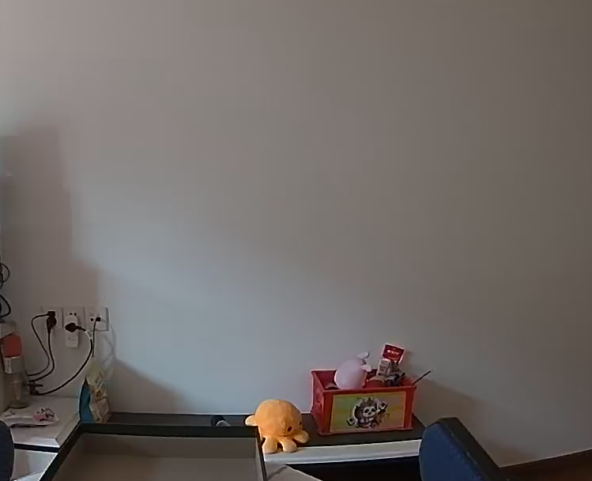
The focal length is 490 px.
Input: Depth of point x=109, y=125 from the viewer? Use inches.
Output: The depth is 63.6 inches.
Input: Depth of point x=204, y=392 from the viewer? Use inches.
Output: The depth is 64.9 inches.
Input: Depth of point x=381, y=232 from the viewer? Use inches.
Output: The depth is 69.1 inches.
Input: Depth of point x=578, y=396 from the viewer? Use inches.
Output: The depth is 74.7 inches.
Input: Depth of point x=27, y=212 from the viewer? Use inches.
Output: The depth is 61.5 inches.
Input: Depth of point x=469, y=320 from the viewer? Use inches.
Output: The depth is 71.1 inches.
